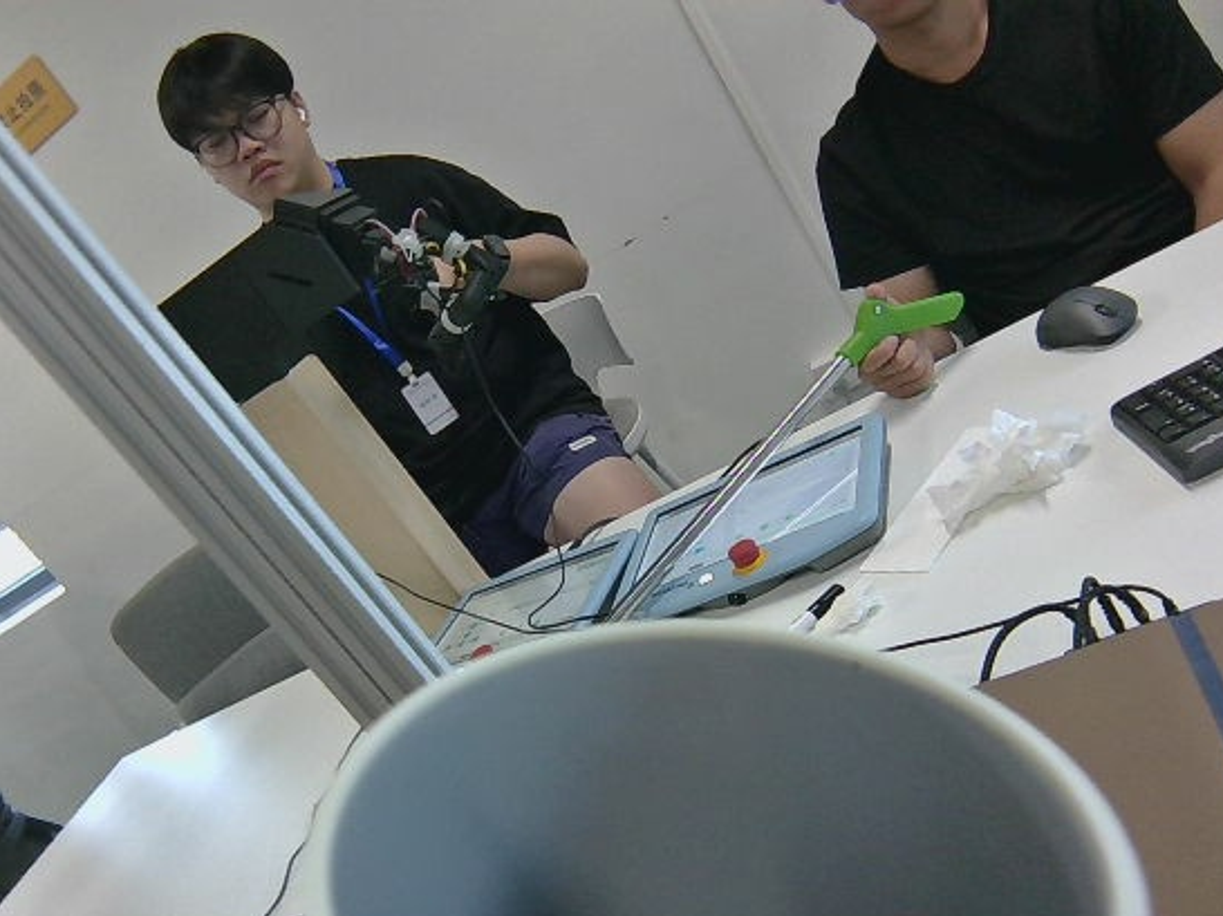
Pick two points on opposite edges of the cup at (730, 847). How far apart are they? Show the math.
Physical size ≈ 8.7 cm
Opposite edges: (312, 847), (1130, 847)
Size in pixels = 1130 − 312 = 818 px
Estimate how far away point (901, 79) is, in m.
1.316
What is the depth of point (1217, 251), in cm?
100.1
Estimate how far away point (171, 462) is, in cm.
55.3
